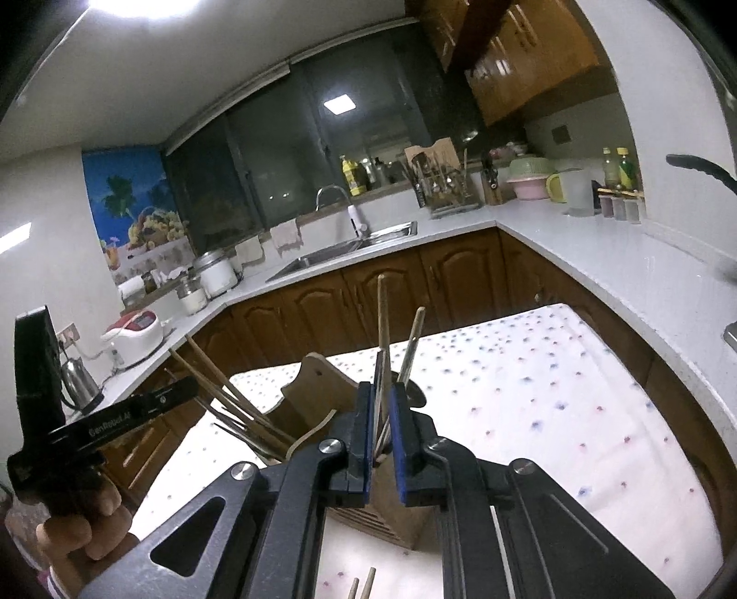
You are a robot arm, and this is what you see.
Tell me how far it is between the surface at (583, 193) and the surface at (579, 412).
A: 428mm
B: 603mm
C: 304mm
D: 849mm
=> D
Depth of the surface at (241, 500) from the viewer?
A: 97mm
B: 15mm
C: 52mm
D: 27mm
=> C
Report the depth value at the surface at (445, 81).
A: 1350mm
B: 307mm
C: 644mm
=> A
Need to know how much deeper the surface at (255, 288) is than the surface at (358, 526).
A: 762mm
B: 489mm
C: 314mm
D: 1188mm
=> D
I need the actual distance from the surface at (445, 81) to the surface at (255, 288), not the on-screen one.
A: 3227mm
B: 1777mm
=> B
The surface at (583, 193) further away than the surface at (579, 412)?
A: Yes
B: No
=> A
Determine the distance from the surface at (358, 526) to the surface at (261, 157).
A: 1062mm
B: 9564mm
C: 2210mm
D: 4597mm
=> C
